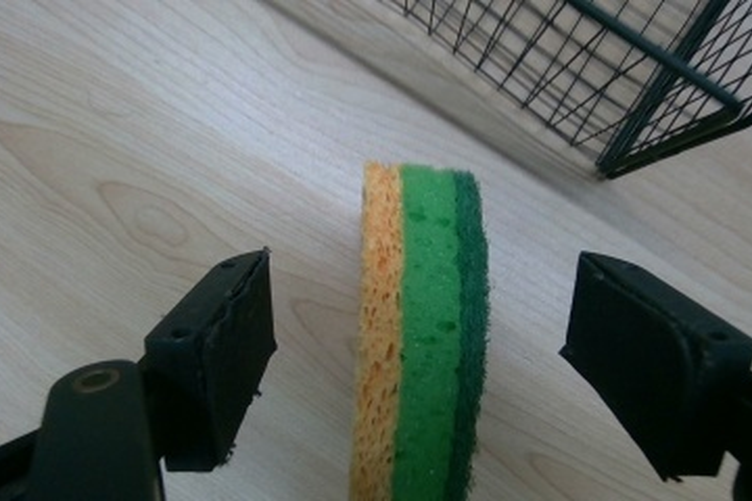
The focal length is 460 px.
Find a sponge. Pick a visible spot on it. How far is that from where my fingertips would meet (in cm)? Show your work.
Where the fingertips would meet: at (417, 276), depth: about 11.2 cm
Sponge: at (423, 274), depth: about 9.4 cm
Forward = object depth - fingertip depth = 9.4 - 11.2 = -1.8 cm
Right of the fingertips: about 0.0 cm
Down from the fingertips: about -0.2 cm
Distance = sqrt(forward^2 + right^2 + down^2) = sqrt((-1.8)^2 + 0.0^2 + (-0.2)^2) = 1.8 cm
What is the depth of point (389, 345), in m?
0.092
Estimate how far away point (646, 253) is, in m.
0.194
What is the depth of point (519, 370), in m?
0.191
